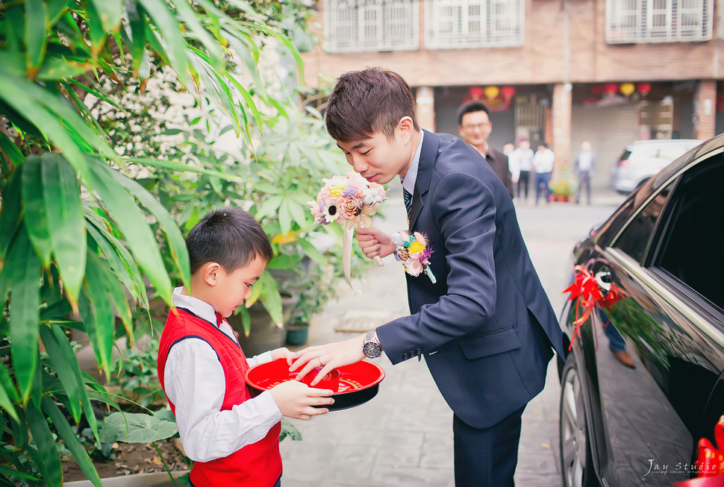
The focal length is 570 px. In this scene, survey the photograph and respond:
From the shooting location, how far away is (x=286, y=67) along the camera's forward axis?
6.81 m

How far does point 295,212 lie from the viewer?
3.06 metres

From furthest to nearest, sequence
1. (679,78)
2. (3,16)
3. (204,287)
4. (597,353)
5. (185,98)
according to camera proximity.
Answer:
(679,78), (185,98), (597,353), (204,287), (3,16)

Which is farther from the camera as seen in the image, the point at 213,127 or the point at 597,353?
the point at 213,127

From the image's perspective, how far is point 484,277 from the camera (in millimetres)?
1556

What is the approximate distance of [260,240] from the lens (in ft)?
5.66

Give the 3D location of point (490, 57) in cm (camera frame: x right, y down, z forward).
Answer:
(433, -632, 1925)

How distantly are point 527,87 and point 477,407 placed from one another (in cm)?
2120

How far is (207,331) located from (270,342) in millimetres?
2925

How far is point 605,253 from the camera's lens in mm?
2633

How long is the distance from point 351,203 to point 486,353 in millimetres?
705

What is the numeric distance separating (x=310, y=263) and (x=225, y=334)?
4.46m

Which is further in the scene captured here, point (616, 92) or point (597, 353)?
point (616, 92)

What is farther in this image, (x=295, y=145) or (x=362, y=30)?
(x=362, y=30)

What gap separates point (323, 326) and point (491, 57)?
1605 cm

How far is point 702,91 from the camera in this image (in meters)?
19.5

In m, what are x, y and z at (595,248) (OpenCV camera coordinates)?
(1.16, 0.03, 2.83)

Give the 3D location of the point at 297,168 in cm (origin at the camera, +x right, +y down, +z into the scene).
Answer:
(-38, -44, 332)

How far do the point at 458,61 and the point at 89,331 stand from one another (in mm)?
19755

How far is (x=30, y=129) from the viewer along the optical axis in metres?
1.07

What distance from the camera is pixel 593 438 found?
204 centimetres

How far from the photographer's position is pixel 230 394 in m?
1.64

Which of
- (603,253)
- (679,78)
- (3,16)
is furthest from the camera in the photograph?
(679,78)
